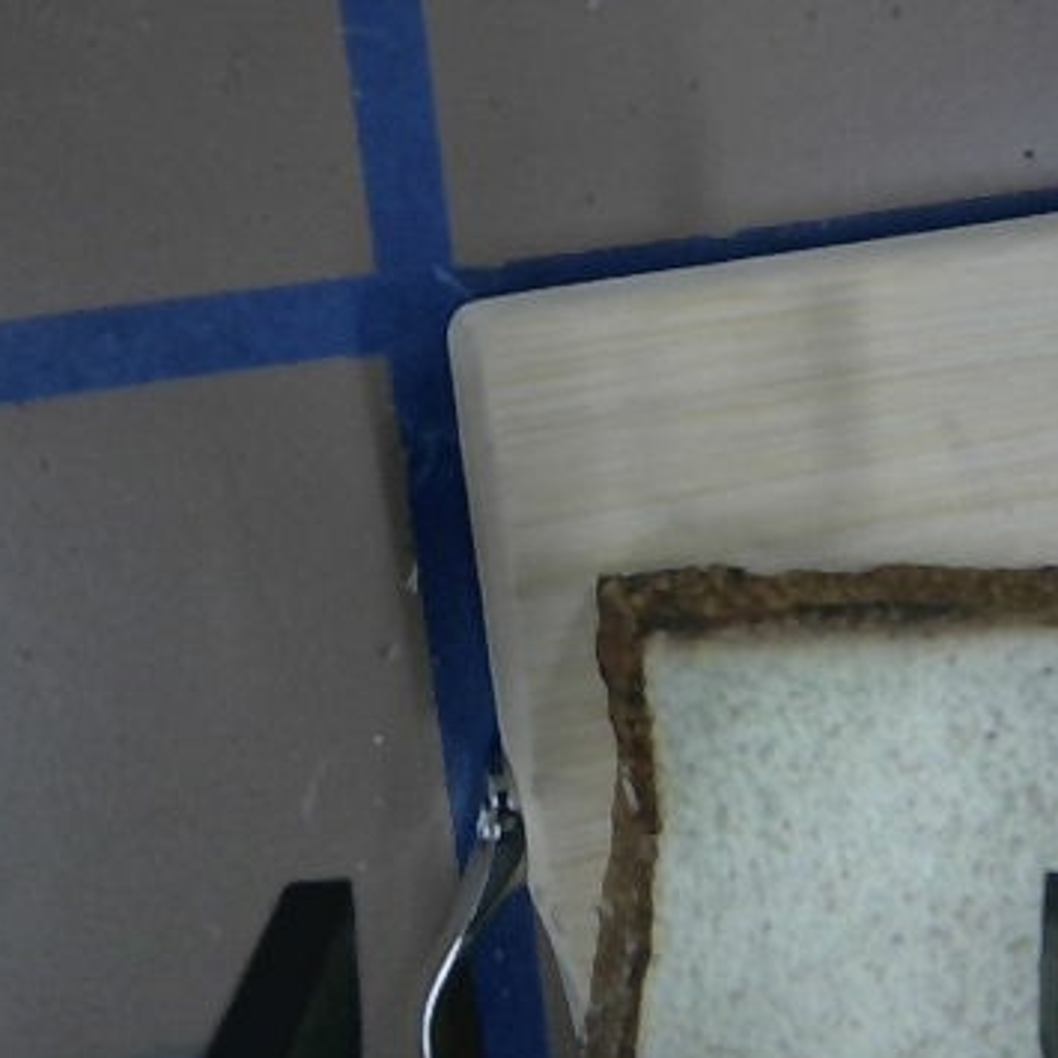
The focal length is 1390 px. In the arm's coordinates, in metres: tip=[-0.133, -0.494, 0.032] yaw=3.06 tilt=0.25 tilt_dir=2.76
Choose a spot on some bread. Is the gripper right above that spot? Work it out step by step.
Bread: pixel (865, 755)
Spot straight below the gripper: (658, 871)
Gap right in the image ≈ 0.028 m
Gap up in the image ≈ 0.012 m
Image right, in the arm's axes = (cos(yaw), sin(yaw)) = (cos(3.06), sin(3.06)) = (-0.997, 0.082)
Image up, in the arm's axes = (-sin(yaw), cos(yaw)) = (-0.082, -0.997)
Move = gap right * image right + gap up * image up = 0.028 * (-0.997, 0.082) + 0.012 * (-0.082, -0.997) = (-0.029, -0.010) m
Goal = tip + move = (-0.133, -0.494) + (-0.029, -0.010) = (-0.162, -0.504) m
Length of the move = sqrt((-0.029)^2 + (-0.010)^2) = 0.031 m
Lined up (within 0.02 m)? 0.031 >= 0.02, so no
